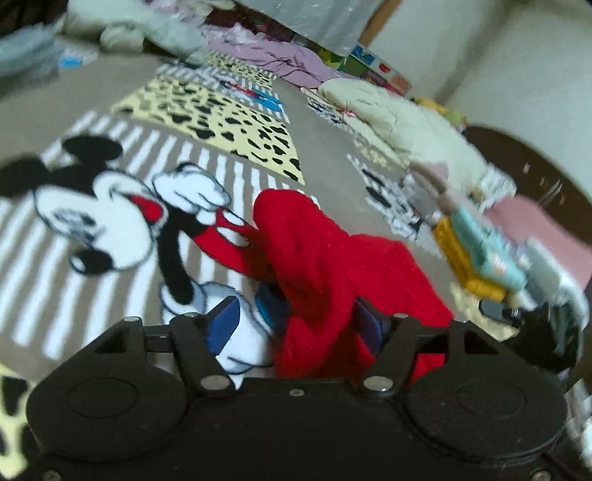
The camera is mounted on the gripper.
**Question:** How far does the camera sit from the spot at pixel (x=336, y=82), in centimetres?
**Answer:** The camera is 109.3 cm from the spot at pixel (x=336, y=82).

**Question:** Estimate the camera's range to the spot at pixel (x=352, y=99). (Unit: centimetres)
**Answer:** The spot at pixel (x=352, y=99) sits about 104.4 cm away.

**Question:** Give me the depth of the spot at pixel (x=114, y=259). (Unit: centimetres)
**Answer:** 16.0 cm.

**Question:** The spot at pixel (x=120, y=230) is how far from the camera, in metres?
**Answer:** It's about 0.178 m away.

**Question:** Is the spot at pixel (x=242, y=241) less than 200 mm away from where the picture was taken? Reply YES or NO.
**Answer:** NO.

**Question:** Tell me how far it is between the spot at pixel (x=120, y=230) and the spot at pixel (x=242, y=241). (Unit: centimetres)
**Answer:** 10.8 cm or so.

